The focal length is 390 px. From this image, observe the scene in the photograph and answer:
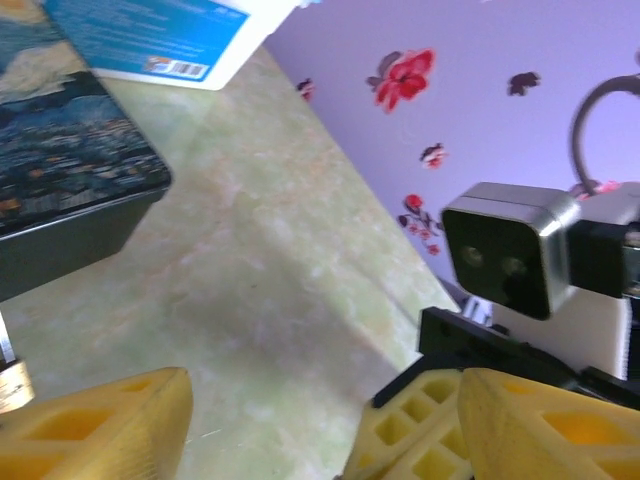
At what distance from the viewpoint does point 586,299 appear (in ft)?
0.450

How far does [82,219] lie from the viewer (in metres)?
0.204

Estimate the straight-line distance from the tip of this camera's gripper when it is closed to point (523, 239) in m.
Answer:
0.078

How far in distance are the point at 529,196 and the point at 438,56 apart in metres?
0.571

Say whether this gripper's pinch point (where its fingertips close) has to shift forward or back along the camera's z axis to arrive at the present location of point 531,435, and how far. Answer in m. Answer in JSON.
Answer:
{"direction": "back", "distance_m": 0.032}

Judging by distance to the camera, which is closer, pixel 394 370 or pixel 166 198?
pixel 166 198

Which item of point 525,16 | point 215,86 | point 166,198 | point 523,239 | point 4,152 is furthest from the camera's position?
point 525,16

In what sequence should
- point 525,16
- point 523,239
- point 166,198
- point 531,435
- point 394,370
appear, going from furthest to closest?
point 525,16 → point 394,370 → point 166,198 → point 523,239 → point 531,435

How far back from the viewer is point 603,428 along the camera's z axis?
0.067m

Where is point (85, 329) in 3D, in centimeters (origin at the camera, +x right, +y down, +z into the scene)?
(-15.1, 5.8, 25.1)

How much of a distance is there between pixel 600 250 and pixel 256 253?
0.314 m

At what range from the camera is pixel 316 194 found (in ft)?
1.748

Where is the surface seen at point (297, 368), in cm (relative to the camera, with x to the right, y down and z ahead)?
(-2.0, 11.5, 35.0)

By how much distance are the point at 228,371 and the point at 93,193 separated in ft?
0.543

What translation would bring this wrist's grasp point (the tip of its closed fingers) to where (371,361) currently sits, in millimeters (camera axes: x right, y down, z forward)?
(54, 101, 326)

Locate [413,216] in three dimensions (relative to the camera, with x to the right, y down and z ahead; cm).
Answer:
(16.8, -4.2, 70.9)

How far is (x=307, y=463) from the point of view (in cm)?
30.5

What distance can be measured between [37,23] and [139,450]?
0.291 meters

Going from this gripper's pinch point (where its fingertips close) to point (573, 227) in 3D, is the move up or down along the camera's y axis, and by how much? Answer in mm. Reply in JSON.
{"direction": "up", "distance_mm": 34}

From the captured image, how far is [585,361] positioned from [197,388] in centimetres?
23.8

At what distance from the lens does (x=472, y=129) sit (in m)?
0.625

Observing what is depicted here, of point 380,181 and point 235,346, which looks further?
point 380,181

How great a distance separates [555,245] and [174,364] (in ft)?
0.825

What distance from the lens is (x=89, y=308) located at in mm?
260

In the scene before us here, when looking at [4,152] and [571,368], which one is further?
[4,152]

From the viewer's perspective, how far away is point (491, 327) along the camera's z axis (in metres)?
0.178

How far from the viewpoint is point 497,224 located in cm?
13.2
